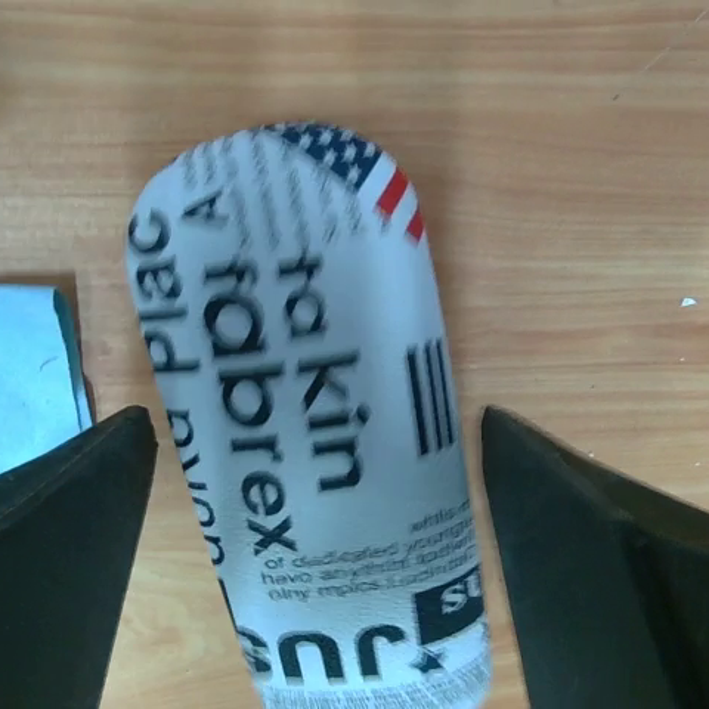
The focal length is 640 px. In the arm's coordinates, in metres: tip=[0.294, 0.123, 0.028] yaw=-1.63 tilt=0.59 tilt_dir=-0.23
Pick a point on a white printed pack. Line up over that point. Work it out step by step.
White printed pack: at (281, 269)
Spot straight below the gripper: (290, 427)
Error right in the picture ≈ -0.001 m
Error up in the picture ≈ 0.040 m
Picture right, in the arm's axes = (cos(yaw), sin(yaw)) = (cos(-1.63), sin(-1.63)) = (-0.059, -0.998)
Picture up, in the arm's axes = (-sin(yaw), cos(yaw)) = (0.998, -0.059)
Move = error right × picture right + error up × picture up = -0.001 × (-0.059, -0.998) + 0.040 × (0.998, -0.059) = (0.040, -0.001) m
New position = tip + move = (0.294, 0.123) + (0.040, -0.001) = (0.334, 0.122) m
Distance to move = √(0.040² + (-0.001)²) = 0.040 m
Lined up before moving (within 0.02 m)? 0.040 ≥ 0.02, so no
